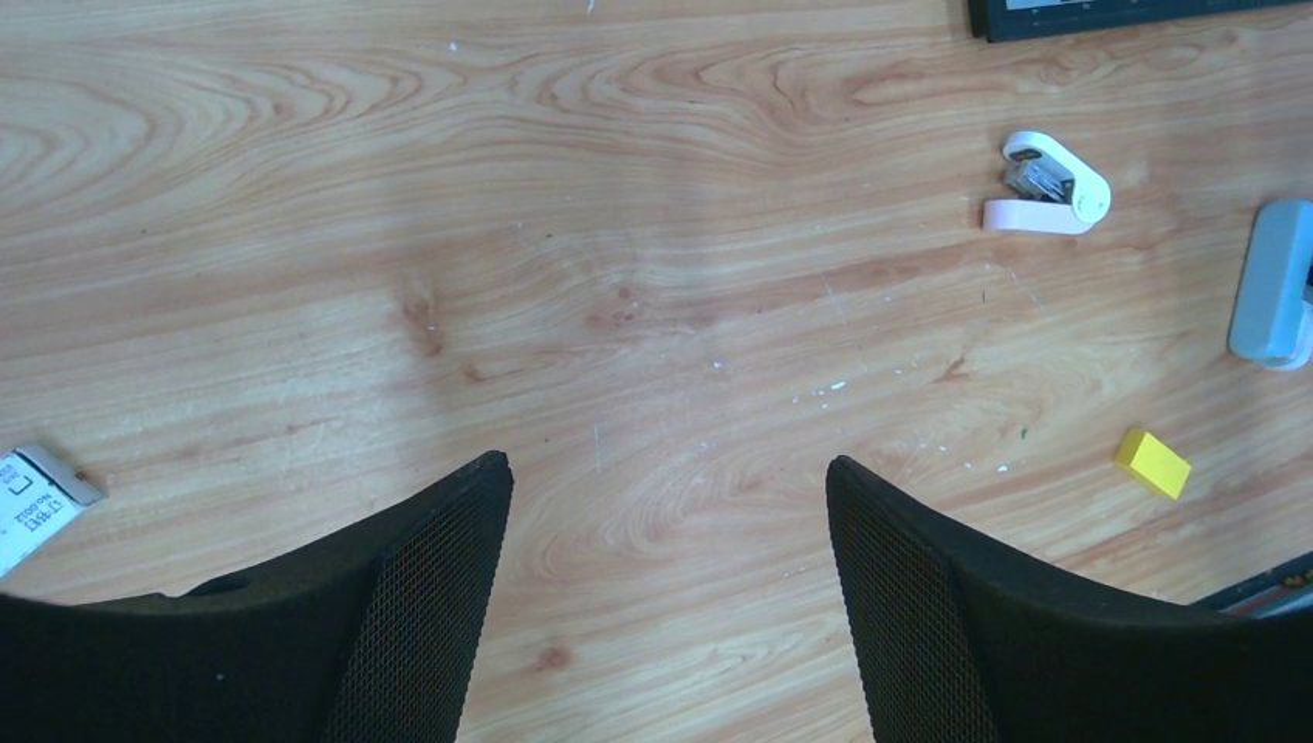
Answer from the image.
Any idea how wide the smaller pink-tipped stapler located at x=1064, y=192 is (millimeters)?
about 55 millimeters
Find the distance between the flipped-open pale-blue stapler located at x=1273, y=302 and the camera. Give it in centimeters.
about 42.5 centimeters
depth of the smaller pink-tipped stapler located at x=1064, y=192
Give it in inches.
about 14.4 inches
